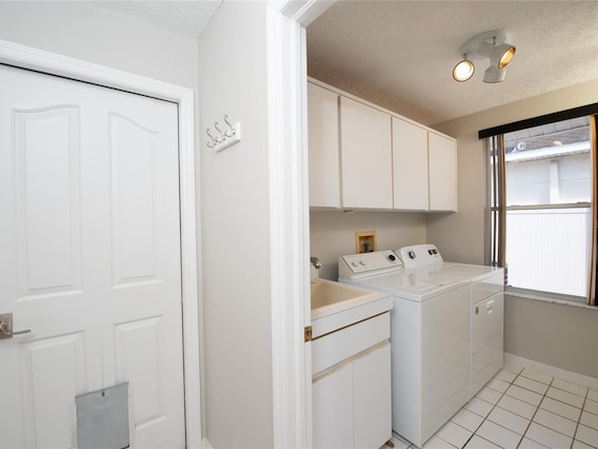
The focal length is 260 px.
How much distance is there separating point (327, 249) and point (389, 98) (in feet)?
4.60

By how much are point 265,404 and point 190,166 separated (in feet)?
4.00

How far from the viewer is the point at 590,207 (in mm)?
2111

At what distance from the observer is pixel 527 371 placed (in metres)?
2.40

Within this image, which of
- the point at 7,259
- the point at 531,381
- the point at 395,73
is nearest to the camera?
the point at 7,259

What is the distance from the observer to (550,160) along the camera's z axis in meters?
2.29

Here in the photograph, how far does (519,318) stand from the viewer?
246 cm

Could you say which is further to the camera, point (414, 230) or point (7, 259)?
point (414, 230)

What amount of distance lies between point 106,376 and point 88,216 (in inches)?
31.0

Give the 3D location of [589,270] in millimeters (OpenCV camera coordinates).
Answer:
(2299, 363, 2124)

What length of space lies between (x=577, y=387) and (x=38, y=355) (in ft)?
11.9

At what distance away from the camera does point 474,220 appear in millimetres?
2696

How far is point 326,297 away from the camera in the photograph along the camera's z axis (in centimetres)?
175

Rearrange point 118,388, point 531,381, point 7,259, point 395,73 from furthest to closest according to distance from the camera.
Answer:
point 531,381, point 395,73, point 118,388, point 7,259

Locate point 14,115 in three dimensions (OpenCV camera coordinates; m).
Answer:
(-1.21, -0.46, 1.11)

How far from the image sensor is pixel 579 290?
7.21 feet

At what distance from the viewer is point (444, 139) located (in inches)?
103

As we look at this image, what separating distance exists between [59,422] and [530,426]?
2707 mm

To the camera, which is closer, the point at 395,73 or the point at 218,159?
the point at 218,159

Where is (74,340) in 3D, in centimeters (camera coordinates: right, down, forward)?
(-105, 54, 122)

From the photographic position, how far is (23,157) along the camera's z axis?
3.67 ft

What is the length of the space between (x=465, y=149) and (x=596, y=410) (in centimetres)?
228

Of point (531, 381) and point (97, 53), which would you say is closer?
point (97, 53)
